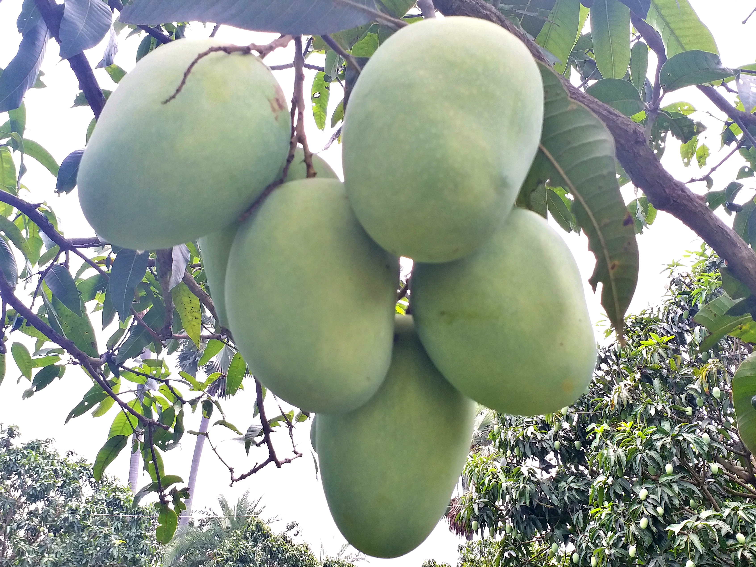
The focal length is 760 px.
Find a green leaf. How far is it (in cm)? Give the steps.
Position in the image: (590, 191)
Edge pixels: (541, 64), (623, 322)
Apparent span = sqrt((623 - 541)^2 + (322 - 64)^2) = 271 px
True span ≈ 13.6 cm
Depth = focal length * true span / apparent span = 760 * 13.6 / 271 = 38.1 cm
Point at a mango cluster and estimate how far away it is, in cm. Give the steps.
Position in the image: (354, 248)
Edge pixels: (173, 42), (506, 412)
Apparent span = sqrt((506 - 173)^2 + (412 - 42)^2) = 498 px
True span ≈ 22.7 cm
Depth = focal length * true span / apparent span = 760 * 22.7 / 498 = 34.6 cm
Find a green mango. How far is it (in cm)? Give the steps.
Position in the image: (395, 453)
Edge pixels: (364, 552), (410, 317)
Apparent span = sqrt((410 - 364)^2 + (552 - 317)^2) = 239 px
True span ≈ 12.0 cm
Depth = focal length * true span / apparent span = 760 * 12.0 / 239 = 38.2 cm
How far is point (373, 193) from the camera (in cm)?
31.0
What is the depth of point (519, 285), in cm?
34.9
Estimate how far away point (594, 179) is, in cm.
37.1
